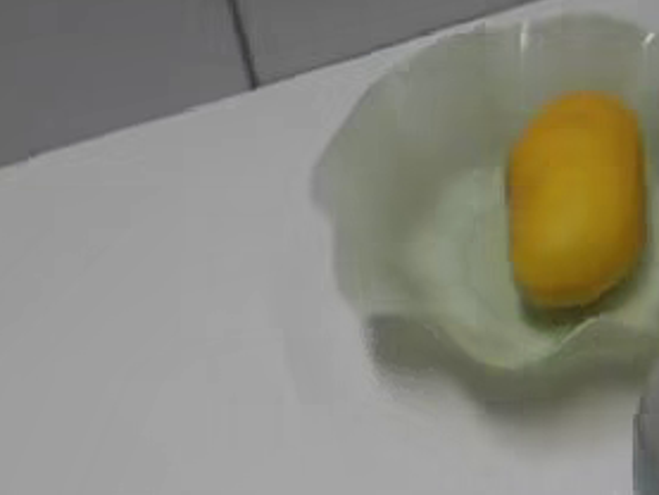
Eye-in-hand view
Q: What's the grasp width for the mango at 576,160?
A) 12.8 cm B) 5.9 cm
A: B)
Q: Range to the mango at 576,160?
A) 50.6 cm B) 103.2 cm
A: A)
